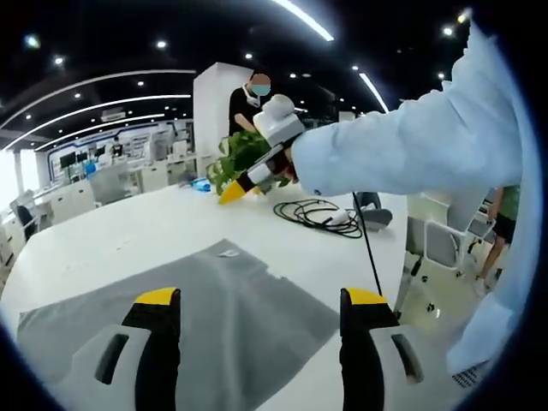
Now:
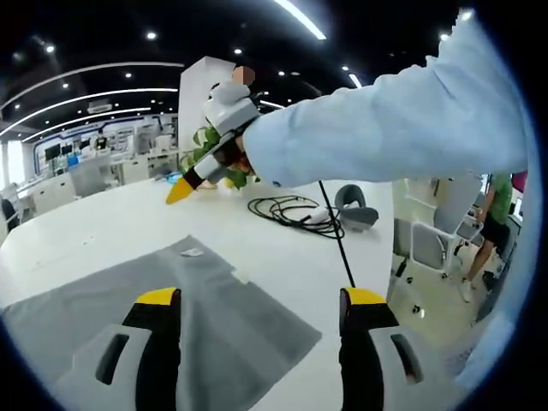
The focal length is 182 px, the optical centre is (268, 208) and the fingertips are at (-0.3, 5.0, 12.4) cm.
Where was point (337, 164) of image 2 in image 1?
[370, 179]
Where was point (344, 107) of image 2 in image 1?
[377, 130]
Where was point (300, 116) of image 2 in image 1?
[341, 136]
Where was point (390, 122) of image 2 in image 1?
[412, 145]
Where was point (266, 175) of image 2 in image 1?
[309, 184]
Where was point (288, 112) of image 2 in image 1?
[330, 131]
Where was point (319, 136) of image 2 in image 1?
[356, 154]
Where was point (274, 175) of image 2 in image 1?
[317, 185]
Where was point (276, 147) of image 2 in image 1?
[320, 161]
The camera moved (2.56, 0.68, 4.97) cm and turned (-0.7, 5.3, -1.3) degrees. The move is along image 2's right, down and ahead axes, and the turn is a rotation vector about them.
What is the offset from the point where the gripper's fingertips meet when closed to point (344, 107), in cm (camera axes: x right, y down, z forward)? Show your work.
Match in image 1: (377, 130)
Lens distortion: too large to triangulate
Depth: about 16.1 cm
Right of the camera: about 8.2 cm
Down from the camera: about -10.8 cm
Offset = (right, down, depth) - fingertips = (8.2, -10.8, 16.1) - (-0.3, 5.0, 12.4) = (8.5, -15.8, 3.7) cm
Between the fingers? no
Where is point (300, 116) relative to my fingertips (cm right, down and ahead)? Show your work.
Match in image 1: (341, 136)
Lens distortion: too large to triangulate
Depth: about 19.1 cm
Right of the camera: about 3.8 cm
Down from the camera: about -10.7 cm
Offset = (right, down, depth) - fingertips = (3.8, -10.7, 19.1) - (-0.3, 5.0, 12.4) = (4.1, -15.7, 6.7) cm
Between the fingers? no
